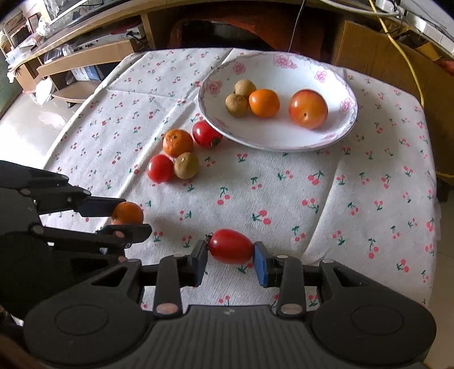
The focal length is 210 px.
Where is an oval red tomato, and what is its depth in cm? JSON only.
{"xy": [229, 246], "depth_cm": 13.6}
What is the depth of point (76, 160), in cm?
24.9
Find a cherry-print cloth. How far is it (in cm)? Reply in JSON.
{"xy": [357, 201], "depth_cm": 17.8}
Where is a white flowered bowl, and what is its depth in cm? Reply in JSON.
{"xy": [286, 73], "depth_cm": 24.8}
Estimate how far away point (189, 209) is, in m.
0.199
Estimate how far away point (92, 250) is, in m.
0.103
